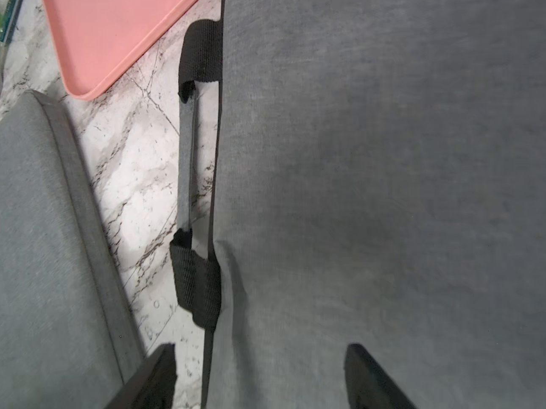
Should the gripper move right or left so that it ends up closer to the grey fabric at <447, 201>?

right

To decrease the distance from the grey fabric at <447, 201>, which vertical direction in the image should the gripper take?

up

